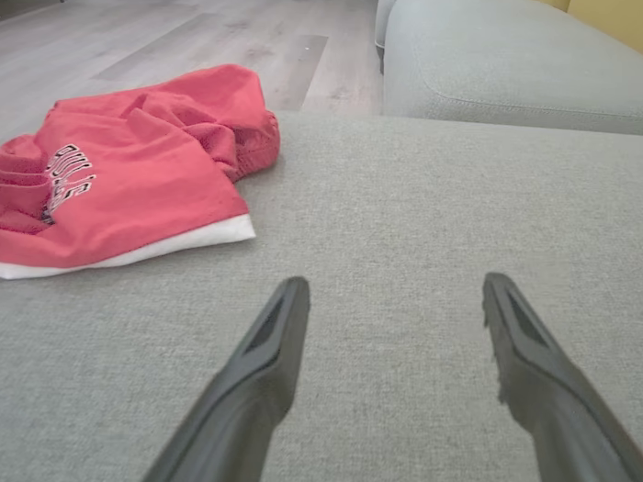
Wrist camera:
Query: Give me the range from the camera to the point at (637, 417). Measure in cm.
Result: Around 18.1 cm.
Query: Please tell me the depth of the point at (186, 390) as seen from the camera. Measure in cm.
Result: Maybe 20.5 cm.
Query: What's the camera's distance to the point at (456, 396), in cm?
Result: Roughly 19.4 cm.
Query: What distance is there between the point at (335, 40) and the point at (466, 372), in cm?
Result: Estimated: 237.7 cm.
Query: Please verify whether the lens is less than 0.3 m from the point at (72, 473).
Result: yes
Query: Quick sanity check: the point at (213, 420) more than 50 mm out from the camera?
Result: yes
